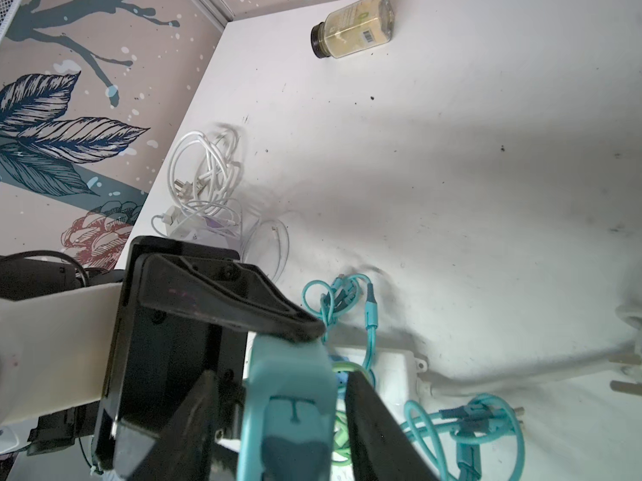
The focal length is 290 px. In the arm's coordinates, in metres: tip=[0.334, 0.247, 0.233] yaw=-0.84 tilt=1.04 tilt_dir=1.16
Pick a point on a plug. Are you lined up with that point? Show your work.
Plug: pixel (290, 394)
Spot straight below the gripper: (278, 384)
Error right in the image ≈ 0.011 m
Error up in the image ≈ -0.002 m
Image right, in the arm's axes = (cos(yaw), sin(yaw)) = (cos(-0.84), sin(-0.84)) = (0.667, -0.745)
Image up, in the arm's axes = (-sin(yaw), cos(yaw)) = (0.745, 0.667)
Move = error right * image right + error up * image up = 0.011 * (0.667, -0.745) + (-0.002) * (0.745, 0.667) = (0.006, -0.010) m
Target = tip + move = (0.334, 0.247) + (0.006, -0.010) = (0.340, 0.237) m
Distance to move = sqrt(0.006^2 + (-0.010)^2) = 0.012 m
Lined up (within 0.02 m)? 0.012 < 0.02, so yes
